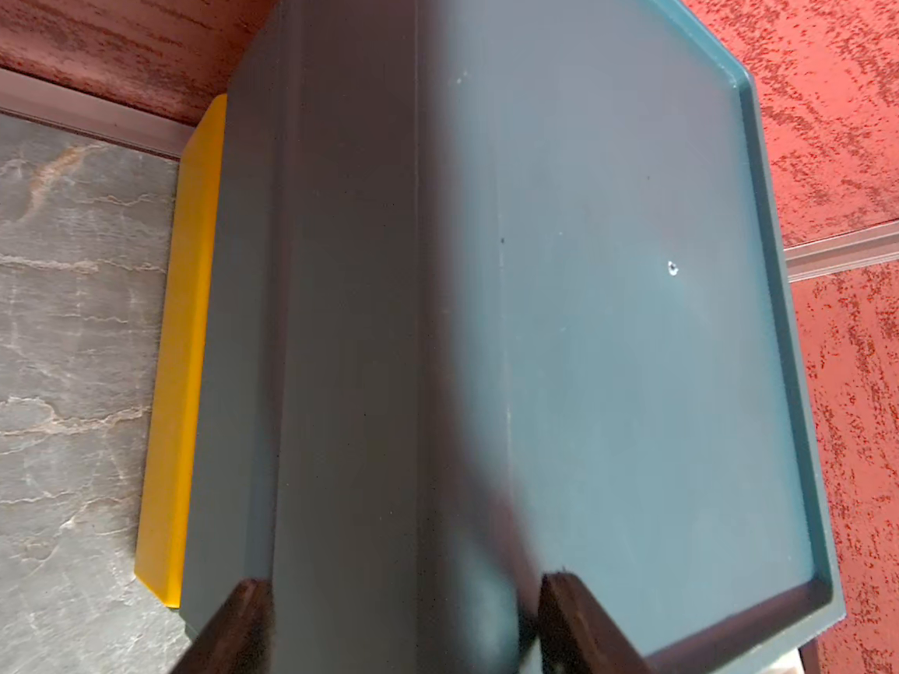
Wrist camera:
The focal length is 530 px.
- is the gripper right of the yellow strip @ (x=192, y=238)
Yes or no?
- Yes.
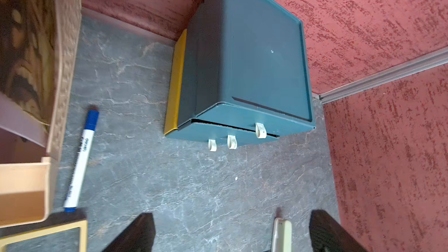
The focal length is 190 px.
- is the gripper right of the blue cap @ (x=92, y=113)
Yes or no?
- Yes.
